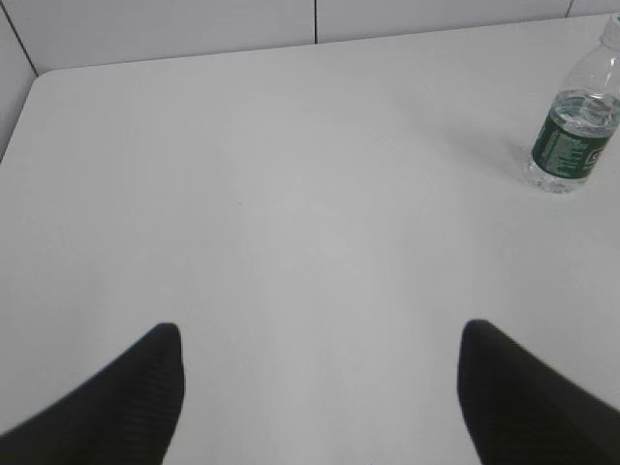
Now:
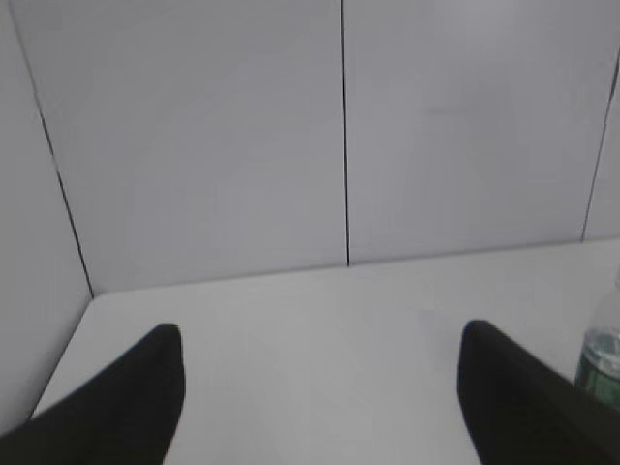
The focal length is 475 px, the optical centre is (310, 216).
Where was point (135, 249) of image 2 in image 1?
[73, 19]
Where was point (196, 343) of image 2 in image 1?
[155, 121]
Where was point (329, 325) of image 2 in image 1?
[295, 104]
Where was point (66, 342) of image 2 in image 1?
[15, 121]
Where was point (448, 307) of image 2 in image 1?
[418, 85]
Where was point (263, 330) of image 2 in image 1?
[226, 109]
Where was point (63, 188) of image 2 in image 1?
out of view
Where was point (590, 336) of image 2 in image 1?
[560, 98]
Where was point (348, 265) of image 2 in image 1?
[316, 43]
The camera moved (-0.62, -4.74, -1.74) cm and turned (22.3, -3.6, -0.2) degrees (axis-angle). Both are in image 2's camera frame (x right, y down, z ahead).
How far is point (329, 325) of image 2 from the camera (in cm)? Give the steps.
In image 1: (295, 104)
Lens distortion: small
With the camera's turn undone = (295, 104) rotated by (-22.3, 3.6, 0.2) degrees = (325, 292)
Disparity in y = 292 − 325 = -33 px
Pixels from centre = 292 − 216 = 76 px
Depth = (focal length × move down − pixels from centre × move ahead) ÷ disparity = (475 × (-4.74) − 76 × (-1.74)) ÷ (-33) = (-2251.5 − (-132.24)) ÷ (-33) = -2119.26 ÷ (-33) = 64.2 cm
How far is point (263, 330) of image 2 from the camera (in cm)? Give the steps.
In image 1: (226, 109)
Lens distortion: small
With the camera's turn undone = (226, 109) rotated by (-22.3, 3.6, 0.2) degrees = (258, 296)
Disparity in y = 296 − 330 = -34 px
Pixels from centre = 296 − 216 = 80 px
Depth = (focal length × move down − pixels from centre × move ahead) ÷ disparity = (475 × (-4.74) − 80 × (-1.74)) ÷ (-34) = (-2251.5 − (-139.2)) ÷ (-34) = -2112.3 ÷ (-34) = 62.1 cm
